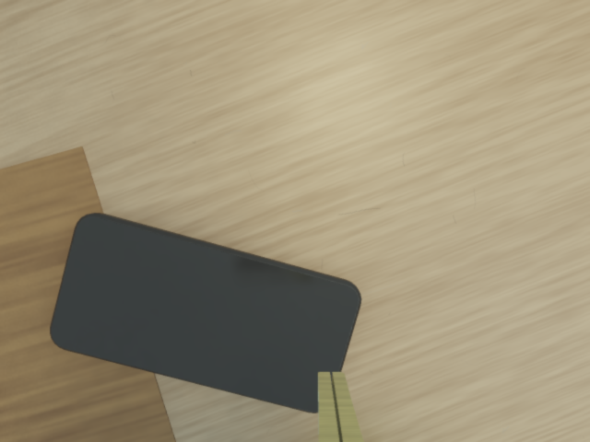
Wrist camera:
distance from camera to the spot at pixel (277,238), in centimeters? about 22.5 cm
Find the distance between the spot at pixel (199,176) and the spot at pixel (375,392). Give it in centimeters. about 15.2 cm
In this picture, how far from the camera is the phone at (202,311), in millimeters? about 218 mm
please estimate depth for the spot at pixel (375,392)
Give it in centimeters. about 23.3 cm
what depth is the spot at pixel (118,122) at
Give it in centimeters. about 21.9 cm
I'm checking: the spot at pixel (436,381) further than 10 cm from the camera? yep
